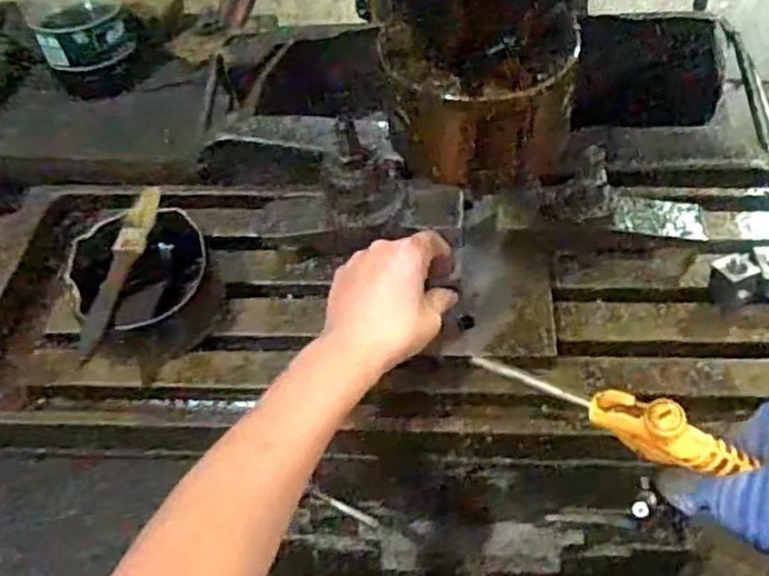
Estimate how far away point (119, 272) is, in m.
0.535
